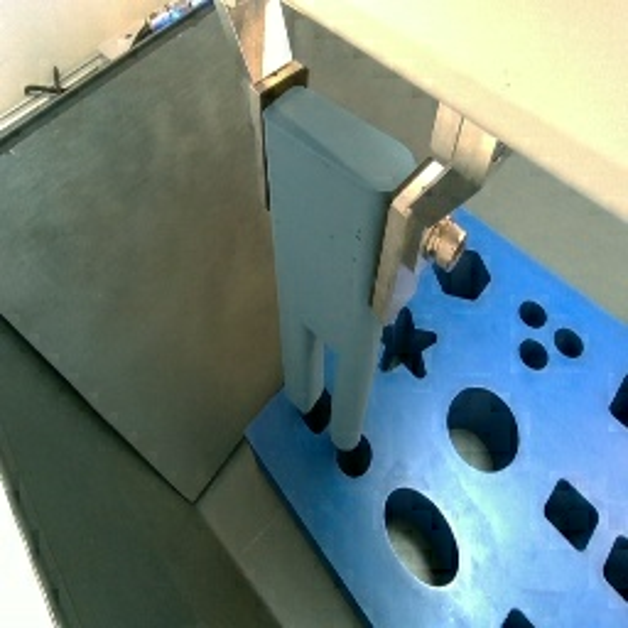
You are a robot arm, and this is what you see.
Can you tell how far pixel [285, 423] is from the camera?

0.256 m

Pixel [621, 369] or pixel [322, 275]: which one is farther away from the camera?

pixel [621, 369]

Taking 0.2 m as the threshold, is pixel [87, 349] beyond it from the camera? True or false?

true

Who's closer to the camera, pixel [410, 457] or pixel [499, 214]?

pixel [410, 457]

